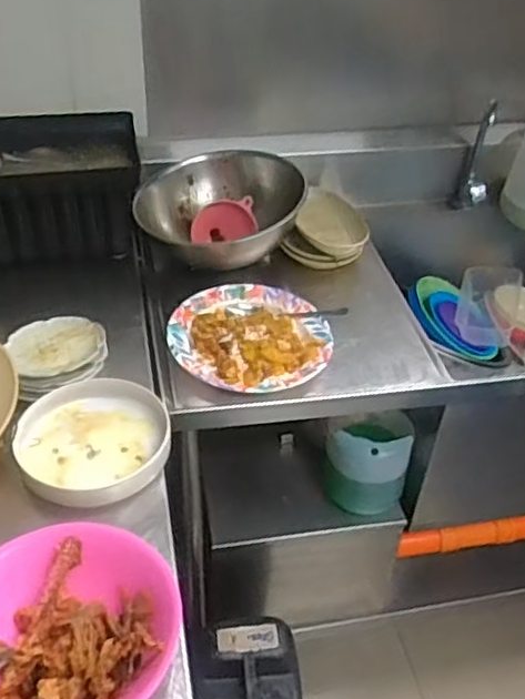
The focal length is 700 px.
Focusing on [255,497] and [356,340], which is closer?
[356,340]

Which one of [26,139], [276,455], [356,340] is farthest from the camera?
[276,455]

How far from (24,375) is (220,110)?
0.816m

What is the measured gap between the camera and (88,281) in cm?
121.3

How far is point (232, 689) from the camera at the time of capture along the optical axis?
1.129 metres

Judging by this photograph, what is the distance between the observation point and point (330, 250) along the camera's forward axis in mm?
1215

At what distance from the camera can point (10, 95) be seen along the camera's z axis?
1.197 meters

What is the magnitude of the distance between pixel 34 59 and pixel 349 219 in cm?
61.3

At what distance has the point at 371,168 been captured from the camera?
1.521 m

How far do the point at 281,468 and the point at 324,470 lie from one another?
95 mm

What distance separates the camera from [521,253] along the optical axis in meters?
1.444

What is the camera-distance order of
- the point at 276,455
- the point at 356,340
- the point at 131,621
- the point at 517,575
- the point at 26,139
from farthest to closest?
the point at 517,575, the point at 276,455, the point at 26,139, the point at 356,340, the point at 131,621

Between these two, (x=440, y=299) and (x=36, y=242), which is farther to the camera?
(x=440, y=299)

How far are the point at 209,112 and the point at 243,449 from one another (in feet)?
2.372

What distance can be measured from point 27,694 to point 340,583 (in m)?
0.992

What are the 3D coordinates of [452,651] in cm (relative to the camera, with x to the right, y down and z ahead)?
(40.2, 64.0, 150.6)

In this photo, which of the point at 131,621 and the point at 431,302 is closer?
the point at 131,621

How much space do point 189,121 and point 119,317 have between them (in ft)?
1.727

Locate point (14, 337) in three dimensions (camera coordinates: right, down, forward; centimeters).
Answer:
(-35.6, -1.7, 100.6)

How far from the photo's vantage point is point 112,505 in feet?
2.780

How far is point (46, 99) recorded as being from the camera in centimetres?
120.9

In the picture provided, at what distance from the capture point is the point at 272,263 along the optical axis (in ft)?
4.182

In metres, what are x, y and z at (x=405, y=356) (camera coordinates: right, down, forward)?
(0.223, 0.011, 1.095)
